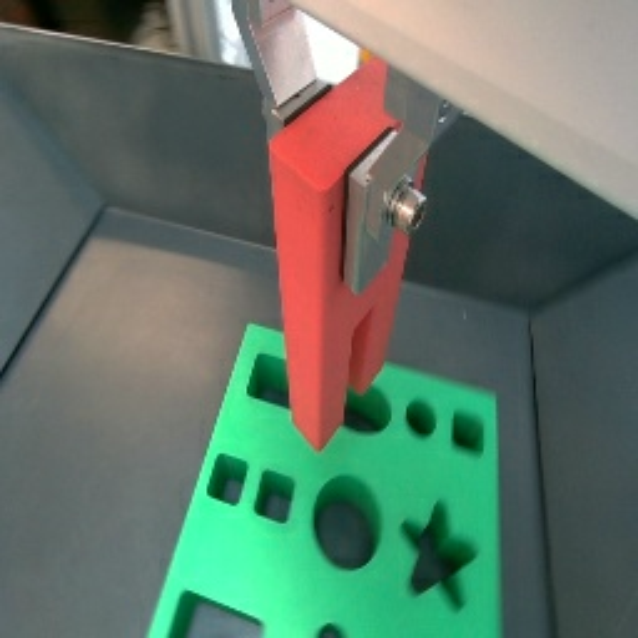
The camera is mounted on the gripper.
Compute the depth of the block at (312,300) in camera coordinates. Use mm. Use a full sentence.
The block at (312,300) appears at a camera distance of 145 millimetres.
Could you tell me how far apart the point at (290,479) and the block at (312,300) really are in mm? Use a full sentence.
Taking depth into account, the point at (290,479) and the block at (312,300) are 193 millimetres apart.
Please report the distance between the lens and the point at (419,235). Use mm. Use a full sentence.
In camera coordinates, the point at (419,235) has a depth of 422 millimetres.
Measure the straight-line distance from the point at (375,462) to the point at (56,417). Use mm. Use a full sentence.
The point at (375,462) and the point at (56,417) sit about 308 millimetres from each other.
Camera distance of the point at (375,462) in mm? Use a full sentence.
Measured from the camera, the point at (375,462) is 311 millimetres away.
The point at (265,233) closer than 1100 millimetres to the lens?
Yes.
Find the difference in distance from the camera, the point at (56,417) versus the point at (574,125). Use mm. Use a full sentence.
The offset in depth of the point at (56,417) relative to the point at (574,125) is 315 millimetres.
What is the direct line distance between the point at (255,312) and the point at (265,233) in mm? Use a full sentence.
The actual distance between the point at (255,312) and the point at (265,233) is close to 80 millimetres.
